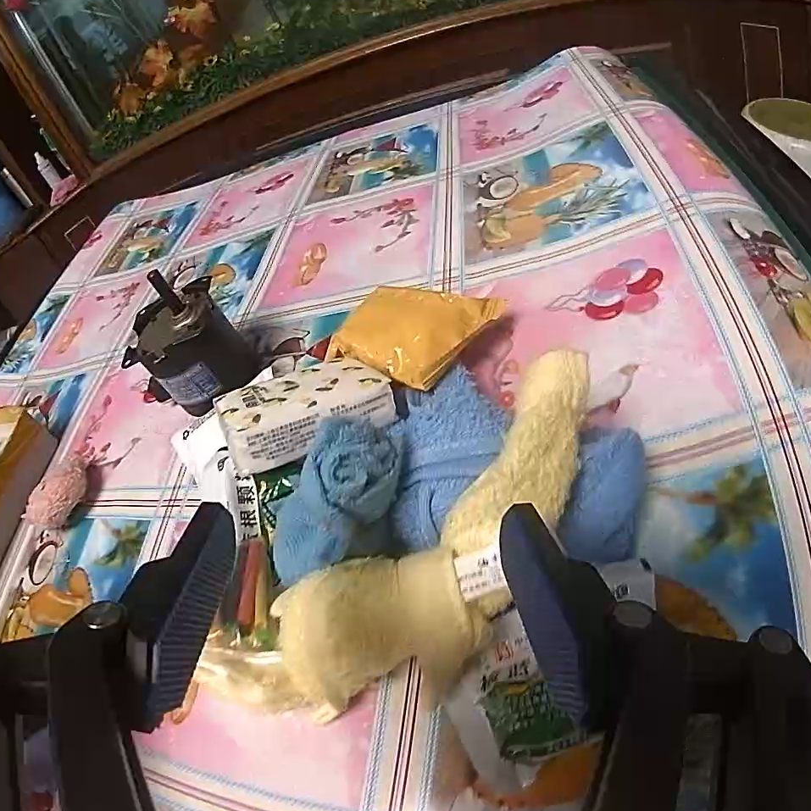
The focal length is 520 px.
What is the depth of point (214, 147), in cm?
129.8
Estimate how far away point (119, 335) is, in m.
0.457
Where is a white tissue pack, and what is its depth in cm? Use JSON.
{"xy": [305, 421], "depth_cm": 21.3}
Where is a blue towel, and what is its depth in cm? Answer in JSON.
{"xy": [424, 472], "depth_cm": 19.1}
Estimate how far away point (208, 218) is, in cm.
56.3
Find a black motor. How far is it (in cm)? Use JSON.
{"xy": [195, 345], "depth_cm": 28.6}
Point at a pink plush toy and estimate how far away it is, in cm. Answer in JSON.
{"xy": [59, 493], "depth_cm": 28.5}
